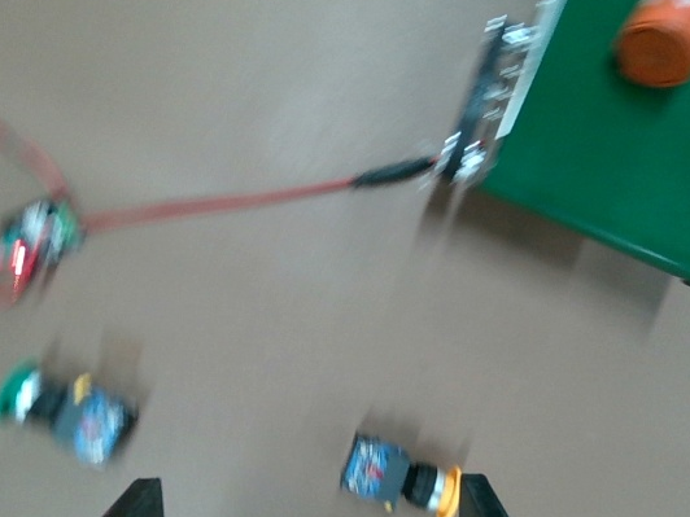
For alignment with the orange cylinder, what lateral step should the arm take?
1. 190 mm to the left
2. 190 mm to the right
2
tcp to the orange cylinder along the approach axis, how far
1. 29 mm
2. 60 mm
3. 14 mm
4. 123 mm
4
